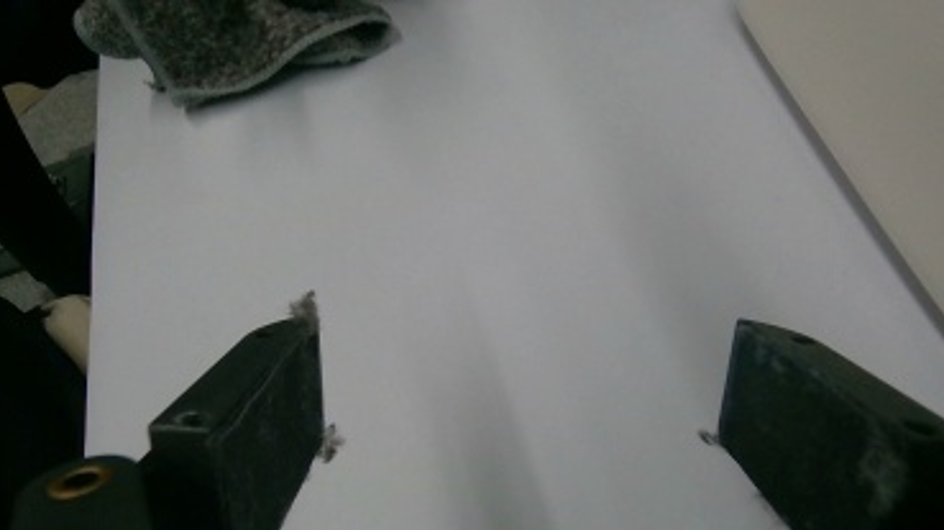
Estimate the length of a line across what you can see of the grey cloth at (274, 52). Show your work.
Actual size ~ 14.0 cm
Opposite edges: (98, 52), (377, 52)
Apparent size = 377 - 98 = 279 px
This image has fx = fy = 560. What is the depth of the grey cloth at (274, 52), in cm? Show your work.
Depth = focal length * actual size / apparent size = 560 * 14.0 / 279 = 28.1 cm
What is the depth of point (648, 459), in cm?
17.8
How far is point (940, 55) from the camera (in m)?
0.236
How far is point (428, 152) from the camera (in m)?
0.257
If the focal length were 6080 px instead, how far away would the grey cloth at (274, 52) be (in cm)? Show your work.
Depth = focal length * actual size / apparent size = 6080 * 14.0 / 279 = 305.1 cm
